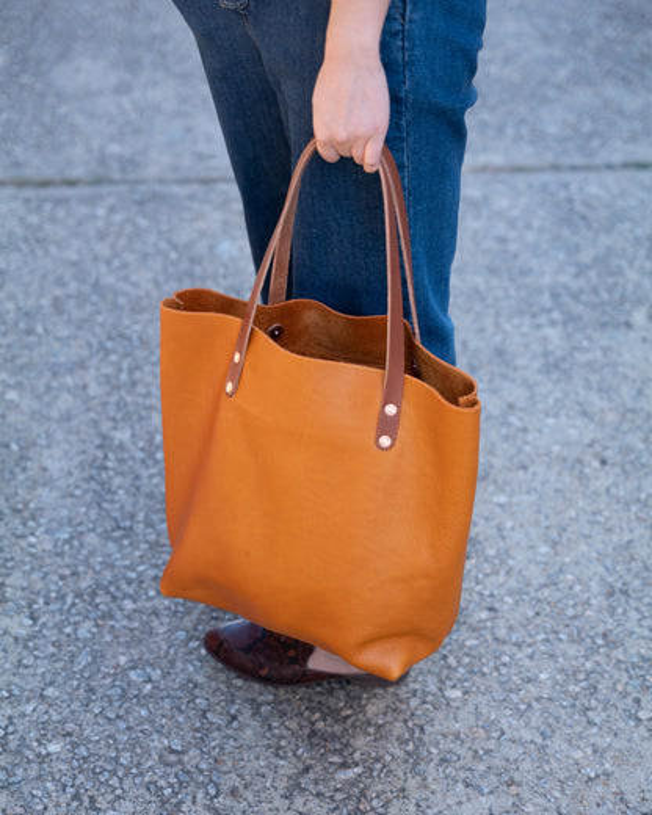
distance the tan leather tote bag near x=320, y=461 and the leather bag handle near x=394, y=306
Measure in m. Approximately 0.18m.
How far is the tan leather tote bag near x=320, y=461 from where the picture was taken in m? Roughly 1.34m from the viewpoint.
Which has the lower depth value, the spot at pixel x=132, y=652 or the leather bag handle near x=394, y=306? The leather bag handle near x=394, y=306, it seems.
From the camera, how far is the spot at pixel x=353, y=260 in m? The spot at pixel x=353, y=260 sits about 1.44m away.
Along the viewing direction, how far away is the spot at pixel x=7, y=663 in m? Somewhere near 1.65m.
